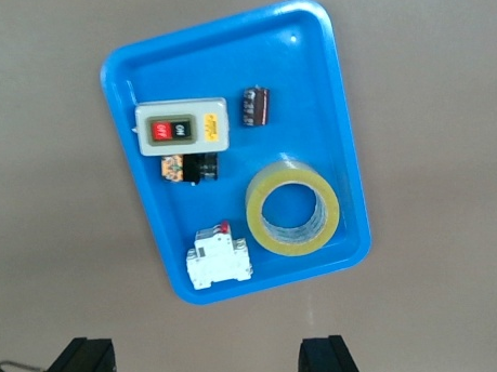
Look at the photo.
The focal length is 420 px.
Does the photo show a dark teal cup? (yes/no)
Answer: no
Where in the image can you see a blue tray?
Answer: [306, 78]
